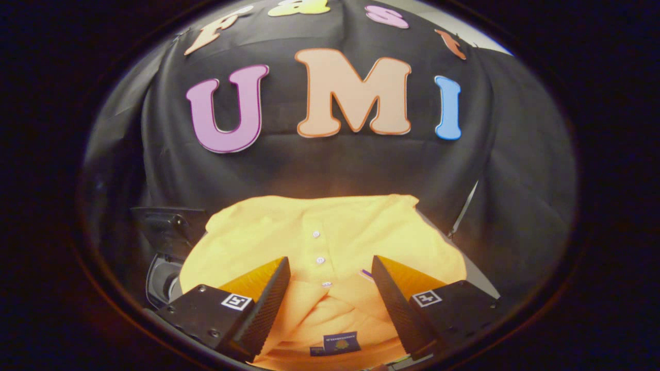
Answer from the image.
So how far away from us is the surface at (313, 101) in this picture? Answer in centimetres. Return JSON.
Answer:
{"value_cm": 36.2}
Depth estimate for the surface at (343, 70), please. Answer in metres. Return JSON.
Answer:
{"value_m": 0.315}
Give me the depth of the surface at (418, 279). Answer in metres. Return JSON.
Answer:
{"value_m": 0.092}
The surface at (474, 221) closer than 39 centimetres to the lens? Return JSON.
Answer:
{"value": false}
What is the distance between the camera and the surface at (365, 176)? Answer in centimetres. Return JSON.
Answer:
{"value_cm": 51.8}
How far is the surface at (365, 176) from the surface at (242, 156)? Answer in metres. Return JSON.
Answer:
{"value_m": 0.390}
